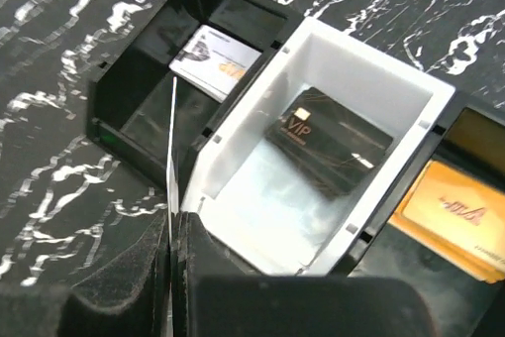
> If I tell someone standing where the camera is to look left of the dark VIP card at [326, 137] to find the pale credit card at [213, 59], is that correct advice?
Yes.
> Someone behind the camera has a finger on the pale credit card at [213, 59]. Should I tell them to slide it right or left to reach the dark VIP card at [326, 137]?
Right.
